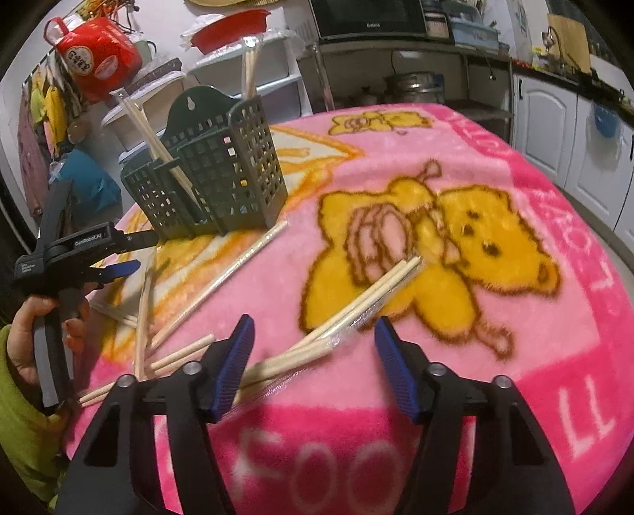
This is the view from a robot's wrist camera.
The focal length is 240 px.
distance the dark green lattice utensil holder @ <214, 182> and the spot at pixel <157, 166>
About 7.7 centimetres.
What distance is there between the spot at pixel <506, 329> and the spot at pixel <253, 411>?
About 15.8 centimetres.
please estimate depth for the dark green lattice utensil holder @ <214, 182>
About 20.7 centimetres.
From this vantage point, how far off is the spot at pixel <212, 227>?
About 25.3 centimetres.
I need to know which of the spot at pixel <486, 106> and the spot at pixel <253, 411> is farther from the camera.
The spot at pixel <486, 106>.
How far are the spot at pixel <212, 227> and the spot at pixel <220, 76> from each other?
About 64.4 centimetres.
